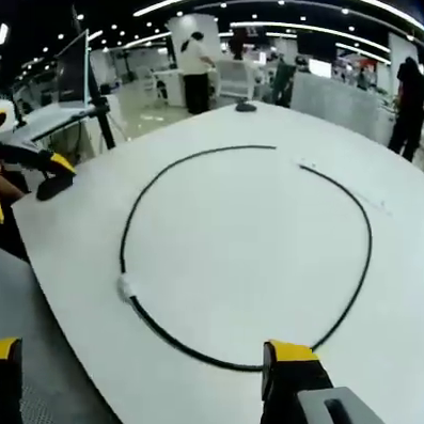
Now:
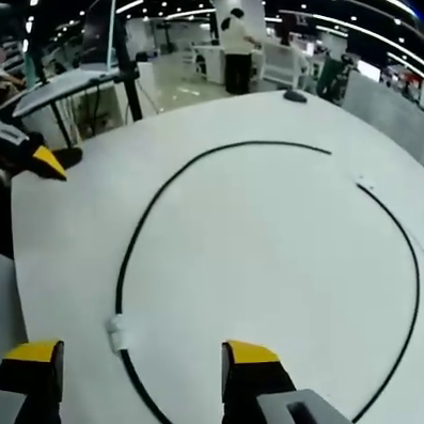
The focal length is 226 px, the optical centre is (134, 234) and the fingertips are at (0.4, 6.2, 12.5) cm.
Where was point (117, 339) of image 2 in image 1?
[126, 290]
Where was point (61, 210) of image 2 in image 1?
[63, 220]
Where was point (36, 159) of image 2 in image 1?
[53, 162]
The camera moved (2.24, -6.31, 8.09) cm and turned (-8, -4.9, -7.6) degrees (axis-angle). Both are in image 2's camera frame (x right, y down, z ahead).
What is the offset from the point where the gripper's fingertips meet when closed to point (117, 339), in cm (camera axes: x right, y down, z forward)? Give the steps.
Same point in image 1: (126, 290)
Lens distortion: too large to triangulate
Estimated depth ≈ 19.7 cm
Right of the camera ≈ -1.6 cm
Down from the camera ≈ 9.9 cm
From the fingertips = (right, down, depth) - fingertips = (-1.6, 9.9, 19.7) - (0.4, 6.2, 12.5) = (-2.0, 3.7, 7.2) cm
Between the fingers? no
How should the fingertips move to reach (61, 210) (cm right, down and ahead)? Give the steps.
Same point in image 1: (63, 220)
Lens distortion: small
Corrected for the turn = (63, 220) rotated by (8, 4.9, 7.6) degrees = (87, 181)
Parallax in y = 181 - 210 = -29 px
Pixels from centre = 181 - 234 = -53 px
Depth = (focal length * move down - pixels from centre * move ahead) / parallax = (226 * (-6.31) - (-53) * 8.09) / (-29) = (-1426.06 - (-428.77)) / (-29) = -997.29 / (-29) = 34.4 cm
Right of the camera ≈ -11.6 cm
Down from the camera ≈ -3.8 cm
From the fingertips = (right, down, depth) - fingertips = (-11.6, -3.8, 34.4) - (0.4, 6.2, 12.5) = (-12.0, -10.0, 21.9) cm
Between the fingers? no
